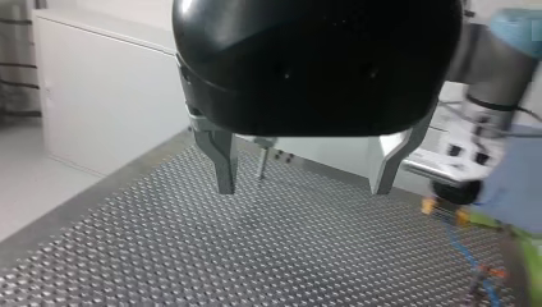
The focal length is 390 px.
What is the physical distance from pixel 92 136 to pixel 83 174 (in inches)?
8.94

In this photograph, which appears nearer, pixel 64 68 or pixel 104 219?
pixel 104 219

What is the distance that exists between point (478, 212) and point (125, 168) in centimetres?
78.2

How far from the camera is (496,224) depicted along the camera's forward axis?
87.3 centimetres

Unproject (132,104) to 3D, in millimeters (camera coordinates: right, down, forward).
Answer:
(-608, -261, 1656)

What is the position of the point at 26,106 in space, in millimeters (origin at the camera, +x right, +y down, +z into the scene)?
(-1403, -331, 2193)

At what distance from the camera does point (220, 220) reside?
0.698 metres

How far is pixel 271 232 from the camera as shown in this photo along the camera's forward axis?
70.0 cm

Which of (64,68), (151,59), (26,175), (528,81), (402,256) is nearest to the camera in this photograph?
(528,81)

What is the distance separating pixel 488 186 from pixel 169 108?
1186mm

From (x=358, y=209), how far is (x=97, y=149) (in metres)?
1.444

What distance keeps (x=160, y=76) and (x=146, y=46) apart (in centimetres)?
12.1

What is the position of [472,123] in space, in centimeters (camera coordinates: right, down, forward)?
(26.4, -5.6, 52.3)

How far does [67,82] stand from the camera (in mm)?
1727

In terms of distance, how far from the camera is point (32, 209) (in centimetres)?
164.2

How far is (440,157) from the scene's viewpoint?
520mm

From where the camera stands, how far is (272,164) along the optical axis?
92.4cm

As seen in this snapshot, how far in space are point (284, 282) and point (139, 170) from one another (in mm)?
383

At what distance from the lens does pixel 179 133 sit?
96.5 centimetres

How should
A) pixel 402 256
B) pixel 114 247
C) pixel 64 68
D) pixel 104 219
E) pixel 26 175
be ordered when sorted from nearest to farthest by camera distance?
1. pixel 114 247
2. pixel 104 219
3. pixel 402 256
4. pixel 64 68
5. pixel 26 175

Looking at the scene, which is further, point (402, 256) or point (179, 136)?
point (179, 136)

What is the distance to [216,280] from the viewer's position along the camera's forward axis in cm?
57.5

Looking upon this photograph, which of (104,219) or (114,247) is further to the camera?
(104,219)
